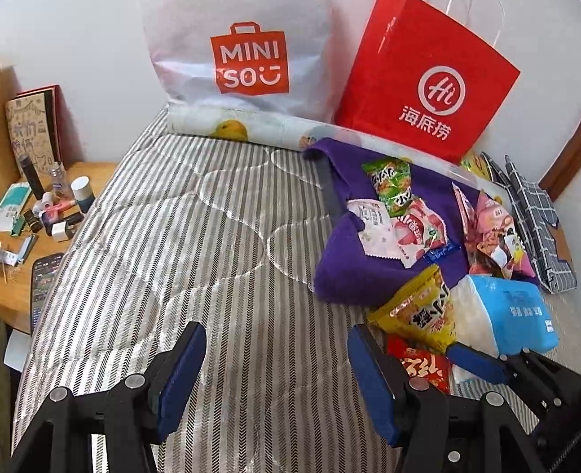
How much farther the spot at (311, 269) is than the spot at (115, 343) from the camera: 9.0 cm.
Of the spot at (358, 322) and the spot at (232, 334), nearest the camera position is the spot at (232, 334).
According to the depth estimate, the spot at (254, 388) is 15.7 cm from the camera.
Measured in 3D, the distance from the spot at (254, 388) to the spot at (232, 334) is 4.0 cm.
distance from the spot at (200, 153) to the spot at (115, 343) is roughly 23.7 cm
